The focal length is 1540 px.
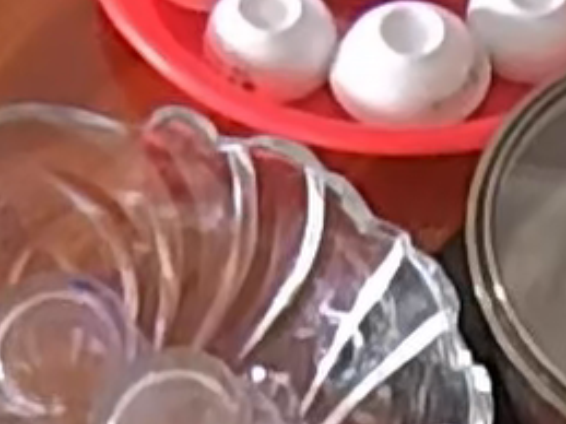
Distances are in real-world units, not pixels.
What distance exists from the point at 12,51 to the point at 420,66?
171mm

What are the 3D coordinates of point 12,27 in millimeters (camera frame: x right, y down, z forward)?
(-110, -76, 649)

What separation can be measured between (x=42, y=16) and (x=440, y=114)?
0.563ft

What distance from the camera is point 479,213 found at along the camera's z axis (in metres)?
0.488

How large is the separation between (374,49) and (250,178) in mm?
114

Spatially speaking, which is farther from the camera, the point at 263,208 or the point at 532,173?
the point at 532,173

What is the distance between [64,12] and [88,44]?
19 mm

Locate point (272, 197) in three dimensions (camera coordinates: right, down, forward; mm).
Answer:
(-3, -5, 503)

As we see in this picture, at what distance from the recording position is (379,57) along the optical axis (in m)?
0.595

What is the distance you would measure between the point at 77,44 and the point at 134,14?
3.3 cm

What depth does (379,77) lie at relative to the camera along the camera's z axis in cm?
59.3

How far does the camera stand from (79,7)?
0.653 m

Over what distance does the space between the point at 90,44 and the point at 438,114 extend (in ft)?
0.488

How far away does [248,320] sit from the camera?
1.691 feet

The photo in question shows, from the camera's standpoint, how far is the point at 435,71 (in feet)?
1.951

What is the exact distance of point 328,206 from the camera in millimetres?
494

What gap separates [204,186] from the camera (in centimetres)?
50.9

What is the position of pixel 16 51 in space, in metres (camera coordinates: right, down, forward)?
(-0.107, -0.066, 0.645)

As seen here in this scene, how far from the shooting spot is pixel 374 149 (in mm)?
600
